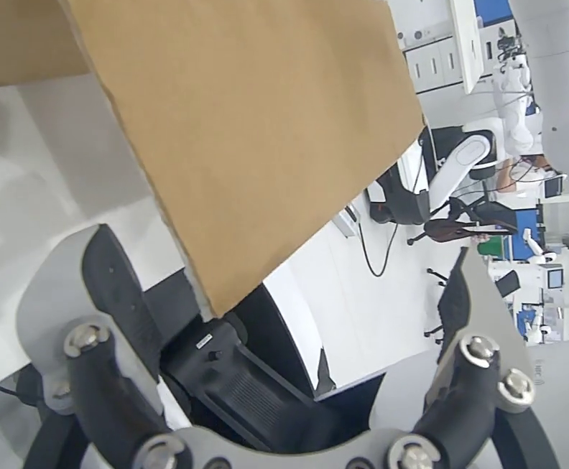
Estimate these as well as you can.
In camera coordinates, pixel (149, 247) has a depth of 276 millimetres.
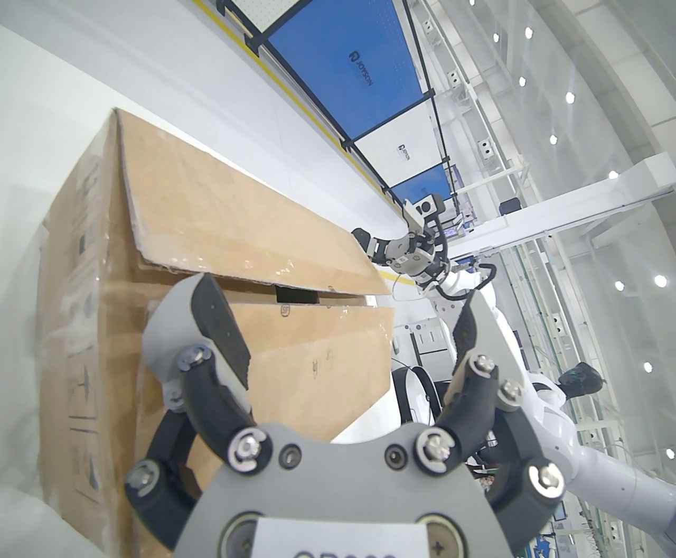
In camera coordinates, pixel (493, 197) has a depth of 5514 millimetres.
